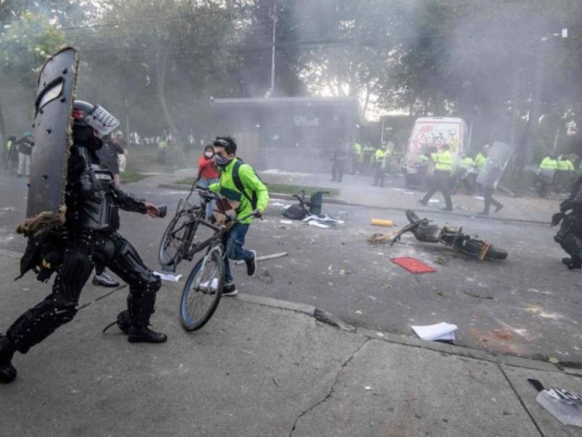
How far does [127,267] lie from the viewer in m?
2.71

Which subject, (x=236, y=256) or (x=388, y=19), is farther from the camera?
(x=388, y=19)

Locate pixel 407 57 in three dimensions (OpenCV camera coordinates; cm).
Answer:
(690, -951, 2256)

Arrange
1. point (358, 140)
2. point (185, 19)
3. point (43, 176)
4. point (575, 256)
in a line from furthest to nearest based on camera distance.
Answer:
1. point (358, 140)
2. point (185, 19)
3. point (575, 256)
4. point (43, 176)

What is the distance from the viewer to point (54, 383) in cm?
248

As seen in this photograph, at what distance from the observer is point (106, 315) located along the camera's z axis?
340 centimetres

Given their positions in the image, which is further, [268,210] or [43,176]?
[268,210]

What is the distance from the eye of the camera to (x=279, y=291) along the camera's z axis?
171 inches

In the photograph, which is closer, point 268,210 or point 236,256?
point 236,256

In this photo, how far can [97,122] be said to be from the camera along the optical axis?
247 centimetres

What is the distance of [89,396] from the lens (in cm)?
238

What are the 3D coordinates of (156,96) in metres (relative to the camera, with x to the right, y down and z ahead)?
(-8.78, -8.00, 25.15)

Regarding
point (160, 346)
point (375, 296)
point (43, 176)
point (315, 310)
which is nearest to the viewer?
point (43, 176)

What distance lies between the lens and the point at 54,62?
7.84 ft

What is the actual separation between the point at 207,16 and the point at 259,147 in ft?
23.6

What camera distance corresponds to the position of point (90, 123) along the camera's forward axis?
245cm

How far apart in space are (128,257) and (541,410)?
2.93 m

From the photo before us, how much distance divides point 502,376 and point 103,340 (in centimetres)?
303

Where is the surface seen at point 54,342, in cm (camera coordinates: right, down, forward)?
(-180, 94, 293)

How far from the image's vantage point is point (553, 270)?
18.7 ft

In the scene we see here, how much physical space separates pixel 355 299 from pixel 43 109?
3337 millimetres

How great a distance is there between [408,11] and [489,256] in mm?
17113

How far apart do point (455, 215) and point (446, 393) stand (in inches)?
323
